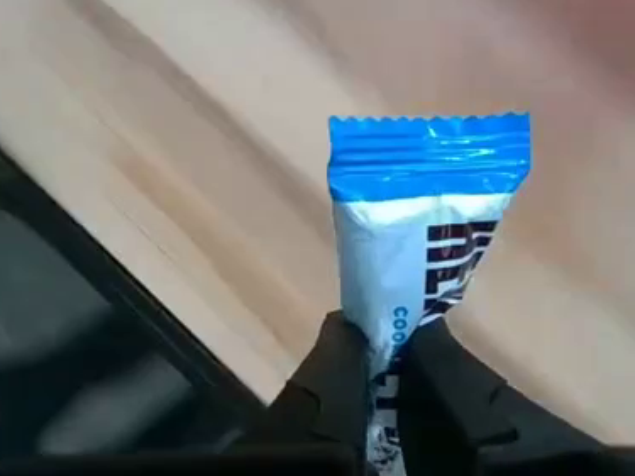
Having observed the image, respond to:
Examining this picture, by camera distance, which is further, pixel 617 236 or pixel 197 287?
pixel 197 287

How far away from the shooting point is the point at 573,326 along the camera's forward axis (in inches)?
7.22

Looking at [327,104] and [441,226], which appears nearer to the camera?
[441,226]

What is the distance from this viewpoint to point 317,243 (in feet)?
0.708

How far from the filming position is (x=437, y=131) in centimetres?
8.2

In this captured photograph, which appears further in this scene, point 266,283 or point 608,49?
point 266,283

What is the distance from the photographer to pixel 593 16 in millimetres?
160

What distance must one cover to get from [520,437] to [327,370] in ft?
0.095

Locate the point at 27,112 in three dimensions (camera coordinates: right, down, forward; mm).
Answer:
(-135, -59, 260)

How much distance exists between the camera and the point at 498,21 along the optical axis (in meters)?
0.171

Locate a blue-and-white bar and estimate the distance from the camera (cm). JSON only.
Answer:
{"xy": [420, 270], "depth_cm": 8.7}

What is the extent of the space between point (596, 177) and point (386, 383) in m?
0.118

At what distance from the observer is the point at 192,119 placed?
225 millimetres

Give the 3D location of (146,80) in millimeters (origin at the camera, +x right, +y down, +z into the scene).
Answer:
(-71, -65, 230)

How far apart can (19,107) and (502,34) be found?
0.715ft

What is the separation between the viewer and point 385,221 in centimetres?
8.3

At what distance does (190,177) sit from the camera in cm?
23.2
